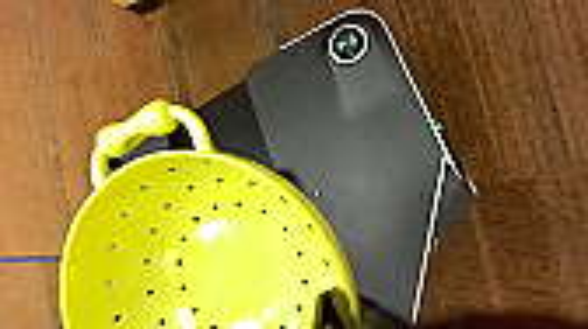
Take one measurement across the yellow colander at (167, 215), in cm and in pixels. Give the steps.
Physical span ≈ 10.8 cm
Opposite edges: (78, 215), (320, 215)
Apparent span = 320 − 78 = 242 px
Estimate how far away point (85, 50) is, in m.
1.03
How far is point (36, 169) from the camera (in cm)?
116.6
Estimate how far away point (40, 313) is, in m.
1.20
